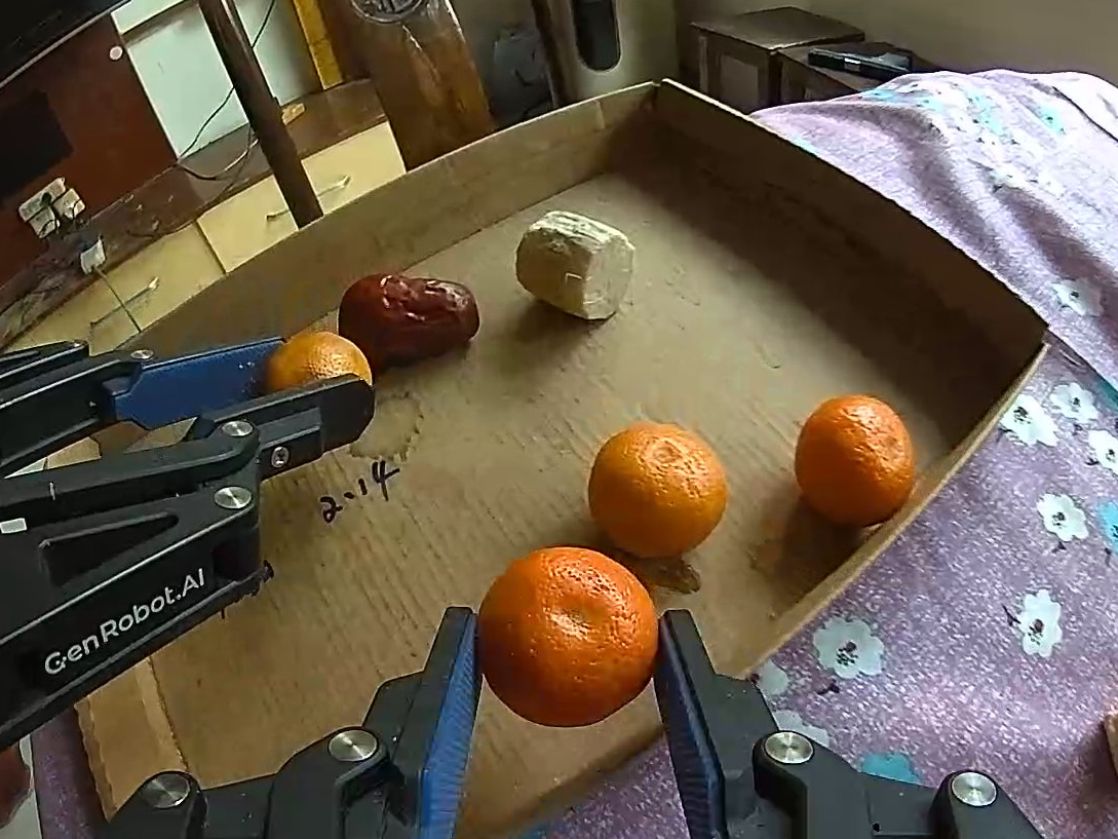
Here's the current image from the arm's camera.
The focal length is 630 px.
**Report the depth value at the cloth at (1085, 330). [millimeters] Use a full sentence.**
Seen from the camera, the cloth at (1085, 330) lies at a depth of 203 millimeters.

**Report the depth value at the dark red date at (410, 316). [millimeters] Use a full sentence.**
Seen from the camera, the dark red date at (410, 316) lies at a depth of 198 millimeters.

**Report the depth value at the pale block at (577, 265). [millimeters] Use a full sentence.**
Seen from the camera, the pale block at (577, 265) lies at a depth of 191 millimeters.

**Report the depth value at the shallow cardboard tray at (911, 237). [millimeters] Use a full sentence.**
Seen from the camera, the shallow cardboard tray at (911, 237) lies at a depth of 190 millimeters.

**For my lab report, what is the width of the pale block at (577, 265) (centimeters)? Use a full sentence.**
In reality, the pale block at (577, 265) is 4.0 centimeters wide.

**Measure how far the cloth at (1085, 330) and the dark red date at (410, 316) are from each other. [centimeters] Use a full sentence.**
distance from the cloth at (1085, 330) to the dark red date at (410, 316) is roughly 28.2 centimeters

